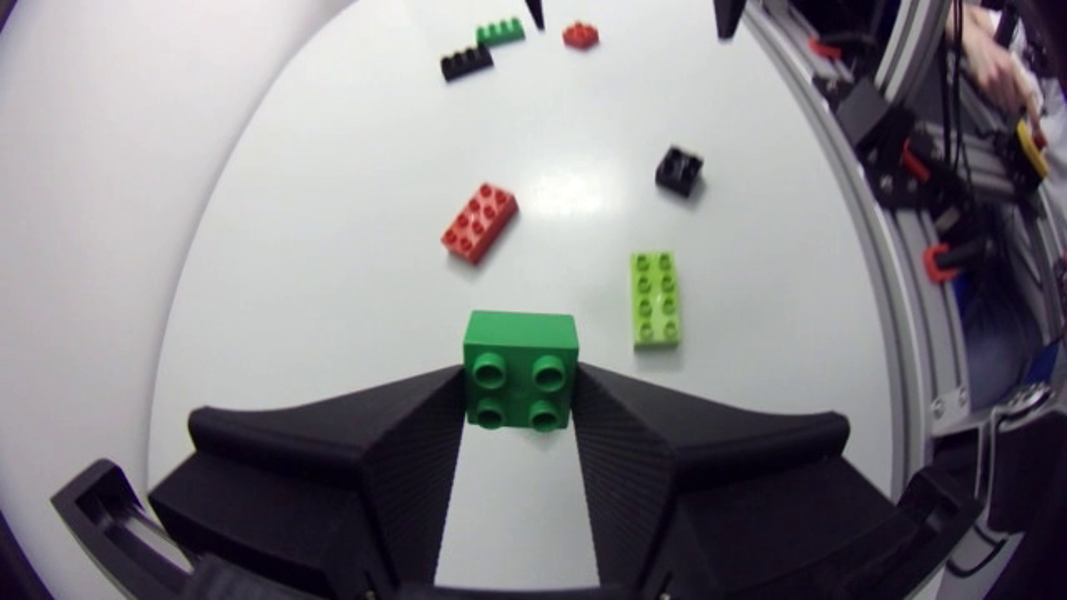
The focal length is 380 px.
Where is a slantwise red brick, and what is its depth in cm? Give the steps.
Pixel: (479, 222)
Endpoints: (455, 255), (504, 190)
Apparent size = sqrt((504 - 455)^2 + (255 - 190)^2) = 81 px
Real size: about 6.6 cm
Depth = focal length * real size / apparent size = 380 * 6.6 / 81 = 31.0 cm
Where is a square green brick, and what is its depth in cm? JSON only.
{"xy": [520, 370], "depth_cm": 10.1}
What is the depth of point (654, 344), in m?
0.235
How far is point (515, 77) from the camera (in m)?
0.396
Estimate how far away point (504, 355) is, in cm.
10.0
